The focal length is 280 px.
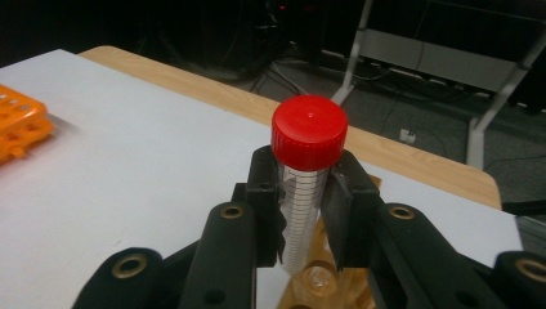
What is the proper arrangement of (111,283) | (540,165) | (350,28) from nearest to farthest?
(111,283) < (540,165) < (350,28)

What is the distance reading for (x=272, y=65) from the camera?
1.98 m

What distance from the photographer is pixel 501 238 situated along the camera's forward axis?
299 mm

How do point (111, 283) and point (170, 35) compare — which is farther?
point (170, 35)

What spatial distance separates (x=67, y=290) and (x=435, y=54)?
168.7cm

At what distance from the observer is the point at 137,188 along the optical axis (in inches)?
12.44

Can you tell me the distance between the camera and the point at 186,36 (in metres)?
1.50

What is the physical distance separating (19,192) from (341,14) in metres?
1.97

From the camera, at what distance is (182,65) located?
62.20 inches

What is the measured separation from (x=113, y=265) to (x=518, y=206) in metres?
1.36

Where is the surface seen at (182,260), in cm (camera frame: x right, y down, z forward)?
(-2.1, 2.4, 6.4)

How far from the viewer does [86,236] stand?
0.884 ft

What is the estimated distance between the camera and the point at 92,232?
27.3cm

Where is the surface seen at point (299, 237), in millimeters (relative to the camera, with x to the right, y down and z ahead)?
(10, 32, 107)

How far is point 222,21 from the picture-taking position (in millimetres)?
1441

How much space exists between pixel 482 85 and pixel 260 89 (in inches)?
46.74

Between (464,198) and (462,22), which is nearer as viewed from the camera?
(464,198)

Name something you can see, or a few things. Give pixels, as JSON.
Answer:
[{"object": "red cap", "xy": [308, 138]}]
